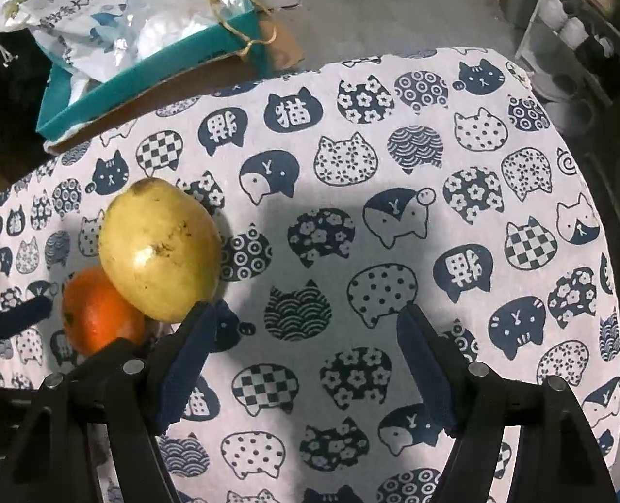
**Tell me how far into the scene pixel x=164, y=82 sits, measured from the camera. (Unit: cm) Number only.**
30.3

**In this picture, how far from the camera is the orange at x=98, y=311? (Unit: cm) Number only.**
13.6

**Taking the yellow fruit at x=161, y=250 as the closer one, how much farther is pixel x=451, y=253? (Unit: cm) Number only.**
3.8

**What depth would a depth sensor at the camera report for pixel x=249, y=57? (Unit: cm) Number only.**
31.7

